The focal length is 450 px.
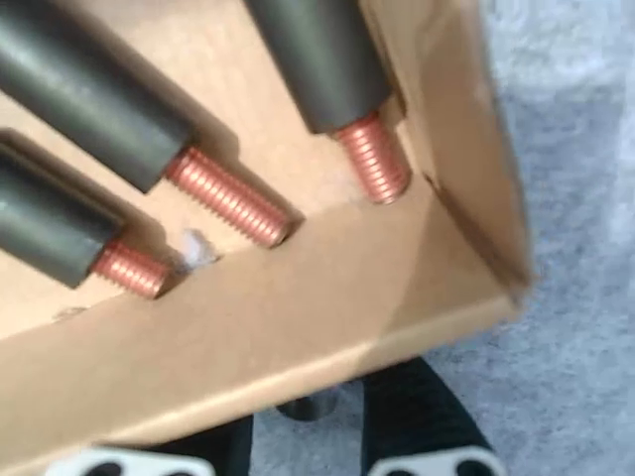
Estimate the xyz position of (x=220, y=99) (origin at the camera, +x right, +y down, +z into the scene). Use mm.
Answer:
(-21, -27, 88)

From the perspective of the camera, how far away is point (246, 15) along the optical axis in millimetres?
82

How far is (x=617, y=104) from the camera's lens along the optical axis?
0.09 m

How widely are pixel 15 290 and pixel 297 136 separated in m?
0.08

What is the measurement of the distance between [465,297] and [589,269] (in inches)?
2.63

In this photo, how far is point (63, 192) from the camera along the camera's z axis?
0.09 m

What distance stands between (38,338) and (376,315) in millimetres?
89

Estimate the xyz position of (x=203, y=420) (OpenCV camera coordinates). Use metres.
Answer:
(-0.019, 0.028, 0.069)

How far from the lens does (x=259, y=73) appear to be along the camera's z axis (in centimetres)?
8.6

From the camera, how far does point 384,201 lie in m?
0.09

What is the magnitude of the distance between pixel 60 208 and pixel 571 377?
0.14m

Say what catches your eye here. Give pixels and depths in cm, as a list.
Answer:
- box wall [299,327]: 7.2 cm

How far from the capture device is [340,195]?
0.330 feet

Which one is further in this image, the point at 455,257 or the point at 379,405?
the point at 379,405

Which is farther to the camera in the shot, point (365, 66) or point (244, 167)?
point (244, 167)

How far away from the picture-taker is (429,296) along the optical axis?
6.5 cm

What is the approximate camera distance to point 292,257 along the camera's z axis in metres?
0.09

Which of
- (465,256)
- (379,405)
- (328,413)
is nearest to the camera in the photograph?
(465,256)
